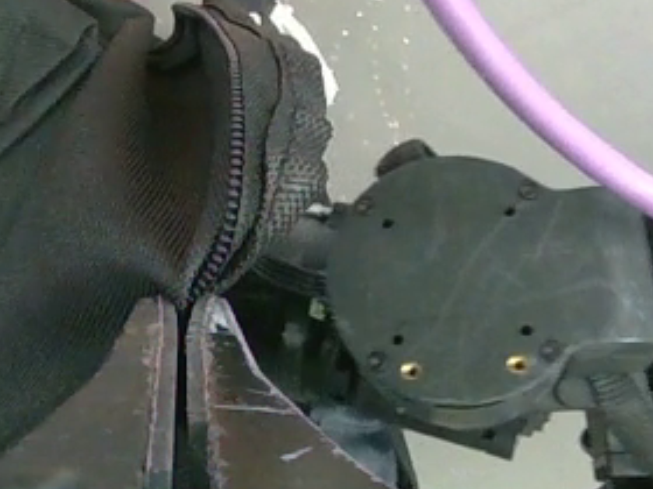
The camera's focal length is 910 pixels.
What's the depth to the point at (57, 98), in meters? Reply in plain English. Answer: The z-distance from the camera to the point at (57, 98) is 0.37 meters.
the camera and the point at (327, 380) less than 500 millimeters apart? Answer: Yes
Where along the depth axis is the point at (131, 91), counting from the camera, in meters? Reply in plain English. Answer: The distance between the lens and the point at (131, 91) is 0.21 meters.
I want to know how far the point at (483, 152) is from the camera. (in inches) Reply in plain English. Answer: The camera sees the point at (483, 152) at a depth of 20 inches.
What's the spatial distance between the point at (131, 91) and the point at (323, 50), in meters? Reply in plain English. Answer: Measured in 3D, the distance from the point at (131, 91) to the point at (323, 50) is 0.30 meters.
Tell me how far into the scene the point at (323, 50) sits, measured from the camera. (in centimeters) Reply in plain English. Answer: The depth of the point at (323, 50) is 50 centimeters.
